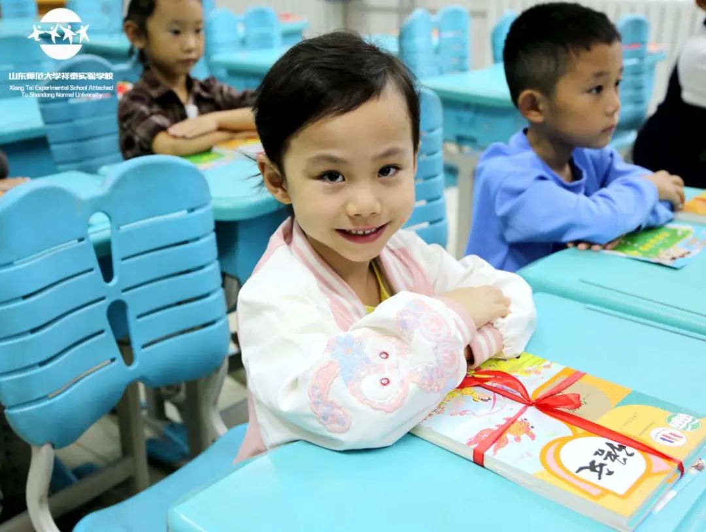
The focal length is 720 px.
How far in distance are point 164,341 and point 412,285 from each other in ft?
1.54

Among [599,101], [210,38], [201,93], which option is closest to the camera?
[599,101]

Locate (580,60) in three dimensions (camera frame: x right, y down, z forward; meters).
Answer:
(0.45, -0.41, 1.42)

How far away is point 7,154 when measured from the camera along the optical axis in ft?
7.39

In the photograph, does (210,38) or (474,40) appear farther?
(474,40)

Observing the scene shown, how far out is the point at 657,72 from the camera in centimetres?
488

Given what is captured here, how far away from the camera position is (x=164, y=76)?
214 cm

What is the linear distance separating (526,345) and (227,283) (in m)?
1.24

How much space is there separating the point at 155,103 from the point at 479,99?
50.4 inches

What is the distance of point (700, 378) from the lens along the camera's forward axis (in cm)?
88

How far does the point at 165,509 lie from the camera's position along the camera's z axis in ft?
3.50

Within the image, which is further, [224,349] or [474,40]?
[474,40]

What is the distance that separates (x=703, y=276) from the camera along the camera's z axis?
1.18 meters

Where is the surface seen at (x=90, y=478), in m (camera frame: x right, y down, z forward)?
(-0.54, 0.43, 1.47)

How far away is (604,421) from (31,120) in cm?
203

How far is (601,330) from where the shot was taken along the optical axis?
1.00 metres

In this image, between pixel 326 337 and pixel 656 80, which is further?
pixel 656 80

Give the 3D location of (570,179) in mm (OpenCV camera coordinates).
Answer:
(483, -192, 1596)

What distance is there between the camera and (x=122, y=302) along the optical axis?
121 cm

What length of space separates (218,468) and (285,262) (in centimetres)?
44

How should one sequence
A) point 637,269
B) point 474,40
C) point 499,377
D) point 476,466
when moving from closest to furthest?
point 476,466, point 499,377, point 637,269, point 474,40

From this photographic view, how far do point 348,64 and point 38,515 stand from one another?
0.82 metres

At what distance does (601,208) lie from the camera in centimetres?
135
